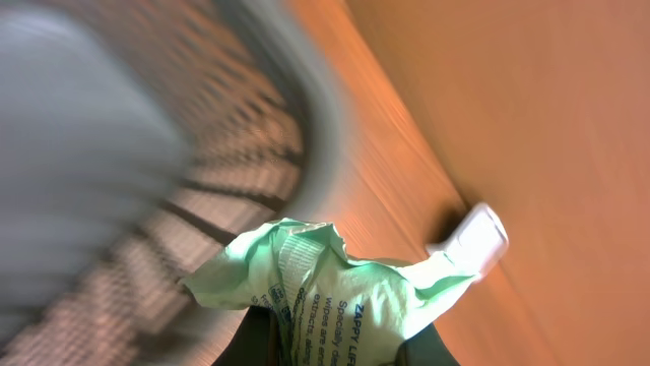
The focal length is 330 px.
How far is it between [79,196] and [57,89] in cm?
10.9

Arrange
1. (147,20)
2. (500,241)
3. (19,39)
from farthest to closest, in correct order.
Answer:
(500,241) → (147,20) → (19,39)

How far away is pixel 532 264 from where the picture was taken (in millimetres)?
679

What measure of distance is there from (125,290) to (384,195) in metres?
0.406

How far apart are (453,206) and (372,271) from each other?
0.659 m

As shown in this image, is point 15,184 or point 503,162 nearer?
point 15,184

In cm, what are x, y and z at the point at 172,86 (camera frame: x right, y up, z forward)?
(-19.2, 12.1, 40.7)

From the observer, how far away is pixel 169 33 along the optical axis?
406mm

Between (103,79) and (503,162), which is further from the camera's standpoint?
(503,162)

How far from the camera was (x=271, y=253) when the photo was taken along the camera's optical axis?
3.26 inches

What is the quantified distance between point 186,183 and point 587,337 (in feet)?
2.836

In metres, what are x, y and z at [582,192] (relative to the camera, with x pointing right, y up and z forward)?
(0.392, -0.013, 0.501)

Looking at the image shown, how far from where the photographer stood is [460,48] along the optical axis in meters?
0.486

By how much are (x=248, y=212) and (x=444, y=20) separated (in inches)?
15.46

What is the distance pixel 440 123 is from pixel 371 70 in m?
0.160

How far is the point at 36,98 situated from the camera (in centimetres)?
31.8

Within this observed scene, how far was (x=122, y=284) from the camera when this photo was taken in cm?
37.5

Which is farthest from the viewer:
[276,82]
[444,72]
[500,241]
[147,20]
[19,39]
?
[500,241]

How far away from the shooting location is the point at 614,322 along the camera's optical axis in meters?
0.630

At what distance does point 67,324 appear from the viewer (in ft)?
1.142

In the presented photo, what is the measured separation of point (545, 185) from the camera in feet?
1.758

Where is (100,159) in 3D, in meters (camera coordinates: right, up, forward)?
(-0.241, 0.027, 0.346)
